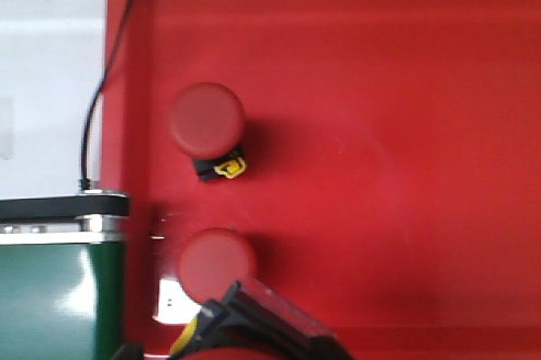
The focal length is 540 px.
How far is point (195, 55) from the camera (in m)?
0.34
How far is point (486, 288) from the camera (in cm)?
31.8
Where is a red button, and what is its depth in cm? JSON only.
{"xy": [206, 116], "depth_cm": 26.7}
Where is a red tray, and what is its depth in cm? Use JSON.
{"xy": [404, 203], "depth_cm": 32.5}
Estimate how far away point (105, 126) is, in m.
0.31
